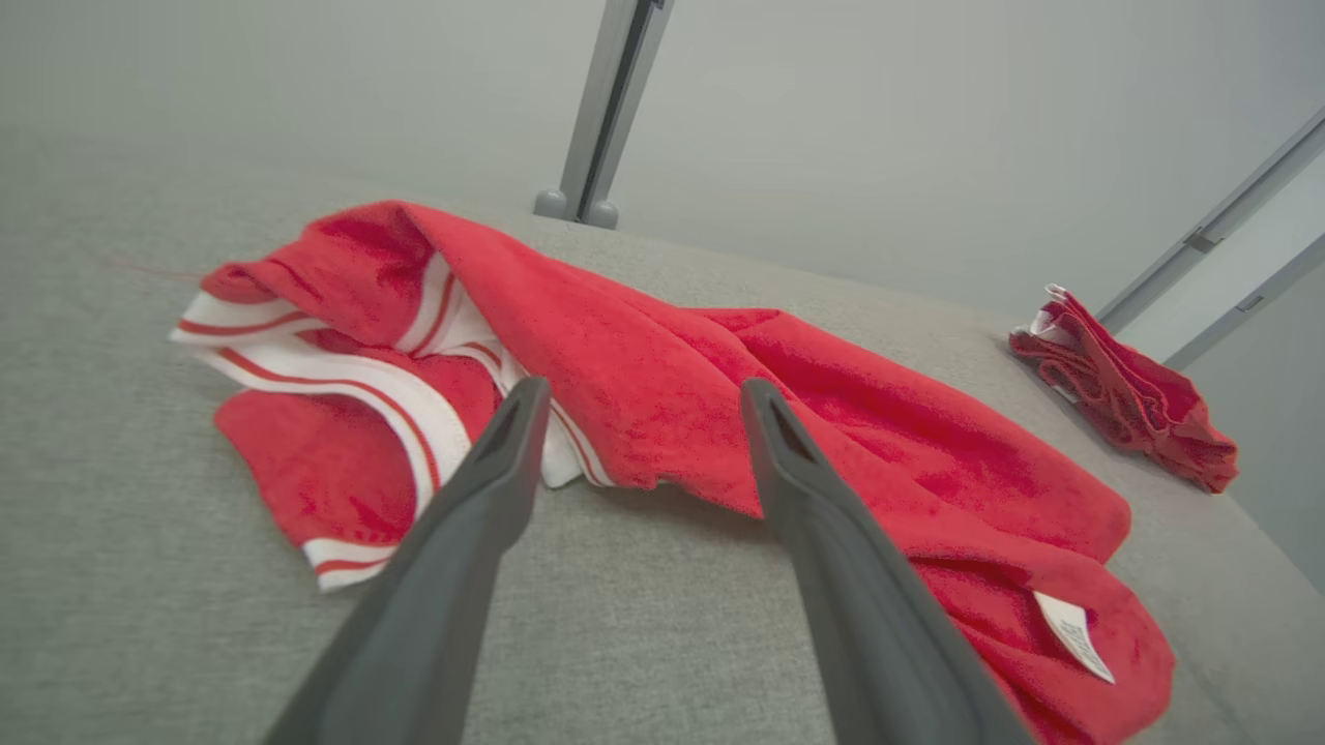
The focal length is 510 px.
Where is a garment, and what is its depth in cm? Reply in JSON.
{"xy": [1143, 405], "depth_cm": 36.9}
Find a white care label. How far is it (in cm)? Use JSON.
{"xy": [1064, 614], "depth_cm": 20.5}
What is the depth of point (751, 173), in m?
0.690
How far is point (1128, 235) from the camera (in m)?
0.867
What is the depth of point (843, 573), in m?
0.064
